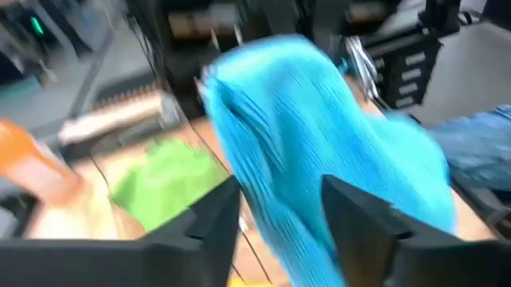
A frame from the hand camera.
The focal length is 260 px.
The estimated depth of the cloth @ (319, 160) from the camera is 12.6 cm.
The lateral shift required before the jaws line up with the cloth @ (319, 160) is 2.0 cm right.
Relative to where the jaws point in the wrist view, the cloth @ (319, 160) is 0.6 cm up.
